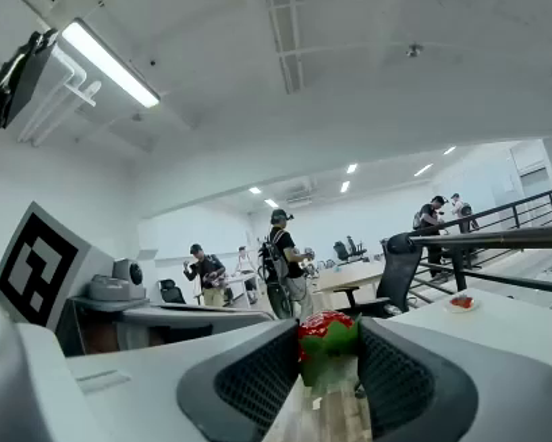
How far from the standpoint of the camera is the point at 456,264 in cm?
89.8

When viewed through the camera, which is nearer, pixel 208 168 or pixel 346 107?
pixel 346 107

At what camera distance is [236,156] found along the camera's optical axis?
113.62 inches

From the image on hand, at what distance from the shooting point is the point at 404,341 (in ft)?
0.207

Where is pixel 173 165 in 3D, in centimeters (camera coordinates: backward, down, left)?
(-309.8, -83.1, 160.3)

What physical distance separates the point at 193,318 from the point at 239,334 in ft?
0.175

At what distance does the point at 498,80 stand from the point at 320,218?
193.78 inches

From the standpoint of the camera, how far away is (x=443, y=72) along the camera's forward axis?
206.9cm

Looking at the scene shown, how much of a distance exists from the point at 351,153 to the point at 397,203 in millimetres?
3028

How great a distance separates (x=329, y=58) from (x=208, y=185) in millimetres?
2453

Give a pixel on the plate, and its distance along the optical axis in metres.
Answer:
(460, 302), 0.563 metres

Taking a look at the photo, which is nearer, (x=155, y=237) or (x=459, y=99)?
(x=459, y=99)

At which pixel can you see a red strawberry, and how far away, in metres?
[325,338], 0.088 metres

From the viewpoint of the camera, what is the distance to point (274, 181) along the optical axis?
9.375 ft

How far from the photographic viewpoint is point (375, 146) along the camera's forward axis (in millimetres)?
2507

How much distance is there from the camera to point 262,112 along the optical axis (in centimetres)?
280.9

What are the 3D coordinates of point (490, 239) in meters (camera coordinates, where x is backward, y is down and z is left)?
(-0.582, 0.088, -0.936)

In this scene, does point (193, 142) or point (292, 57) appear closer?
point (292, 57)

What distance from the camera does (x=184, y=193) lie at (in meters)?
3.061
